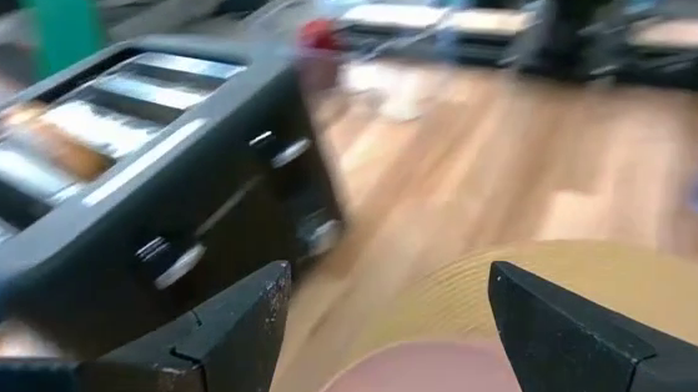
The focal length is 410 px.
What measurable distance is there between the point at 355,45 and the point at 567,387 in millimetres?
640

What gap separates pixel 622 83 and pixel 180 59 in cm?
49.0

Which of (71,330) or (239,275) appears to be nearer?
(71,330)

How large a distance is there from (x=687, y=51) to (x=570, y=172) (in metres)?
0.251

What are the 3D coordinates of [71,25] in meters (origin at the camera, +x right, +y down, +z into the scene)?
(-1.939, -1.190, 2.889)

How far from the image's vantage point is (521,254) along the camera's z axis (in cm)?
33.2

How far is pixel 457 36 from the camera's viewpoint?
61.1cm

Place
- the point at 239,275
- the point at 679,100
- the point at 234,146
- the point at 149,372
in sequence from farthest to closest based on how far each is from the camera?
the point at 679,100 → the point at 239,275 → the point at 234,146 → the point at 149,372

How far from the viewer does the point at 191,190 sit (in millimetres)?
227

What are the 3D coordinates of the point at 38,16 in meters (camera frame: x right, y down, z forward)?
(-2.147, -1.235, 2.861)

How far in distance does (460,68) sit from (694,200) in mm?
329

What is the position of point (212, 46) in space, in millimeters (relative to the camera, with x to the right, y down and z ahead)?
(-110, -120, 332)

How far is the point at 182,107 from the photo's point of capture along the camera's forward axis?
291mm

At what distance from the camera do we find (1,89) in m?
3.057

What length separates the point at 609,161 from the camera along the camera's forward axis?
1.292ft

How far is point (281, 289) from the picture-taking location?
0.313 ft

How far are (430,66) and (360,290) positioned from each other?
0.377 metres

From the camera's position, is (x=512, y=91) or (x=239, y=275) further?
(x=512, y=91)

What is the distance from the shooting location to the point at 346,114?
535 mm

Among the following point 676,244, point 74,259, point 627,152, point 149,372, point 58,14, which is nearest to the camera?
point 149,372

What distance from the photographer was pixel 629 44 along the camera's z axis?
0.488m

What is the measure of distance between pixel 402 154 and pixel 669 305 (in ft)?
0.907

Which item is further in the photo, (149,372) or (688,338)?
(688,338)
